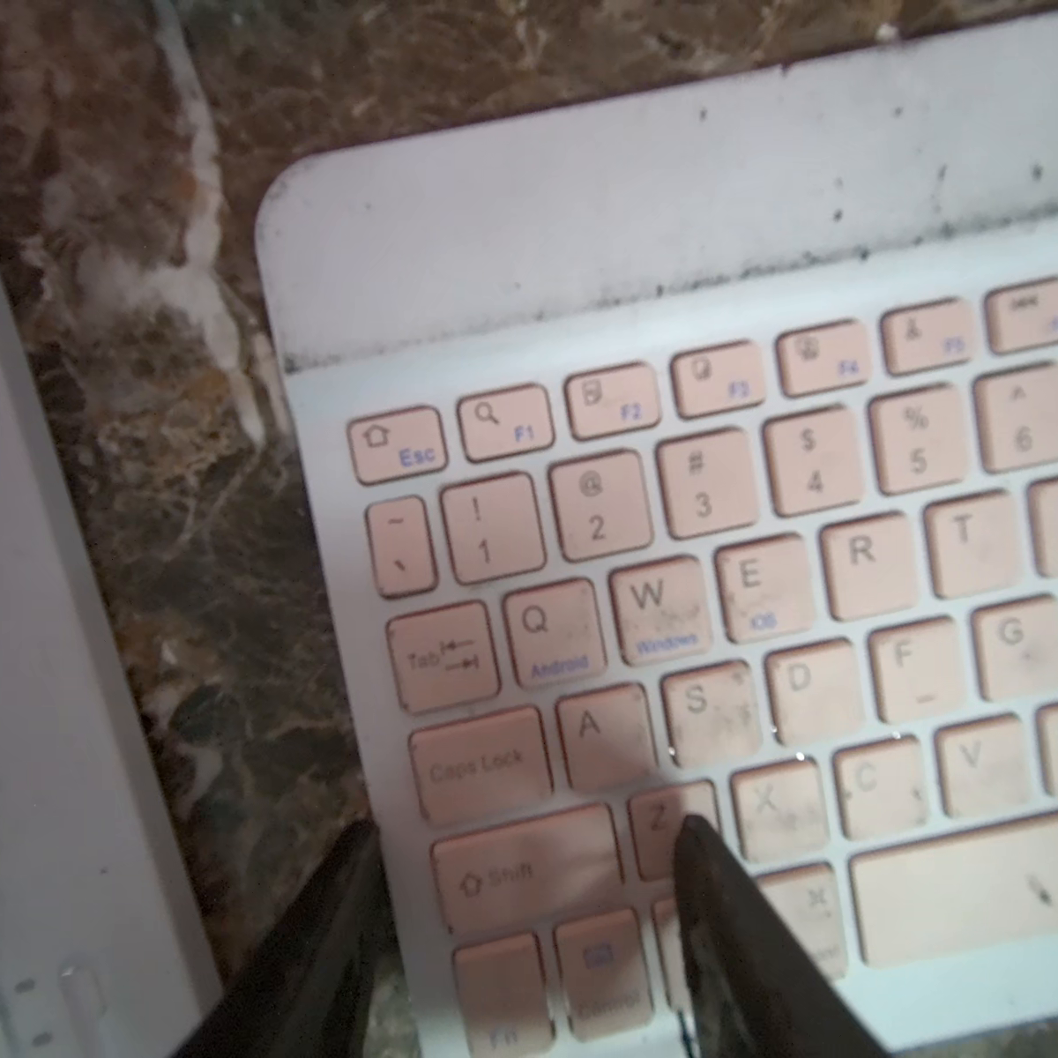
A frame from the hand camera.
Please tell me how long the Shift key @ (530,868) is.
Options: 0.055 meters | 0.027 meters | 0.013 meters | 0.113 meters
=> 0.027 meters
